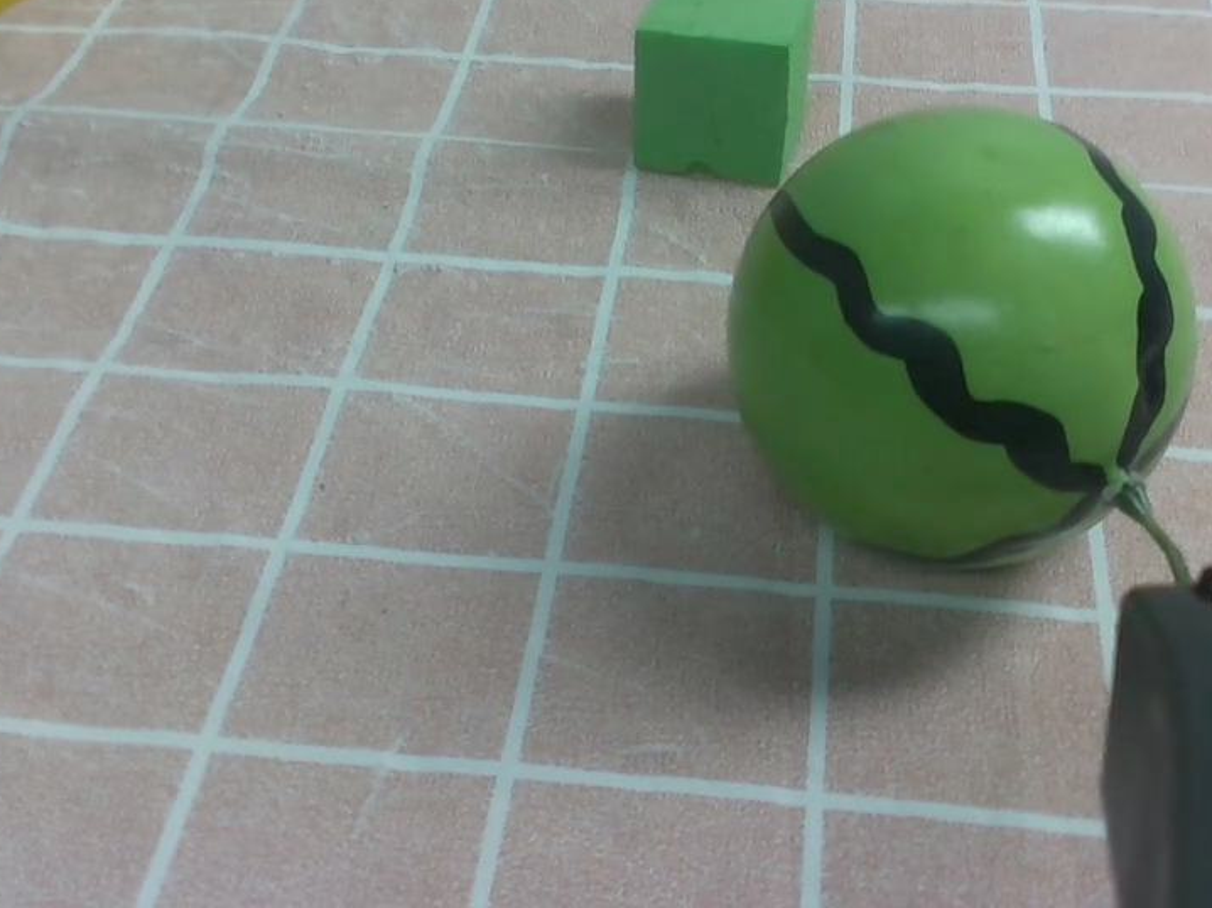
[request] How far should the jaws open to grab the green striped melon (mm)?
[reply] 74 mm
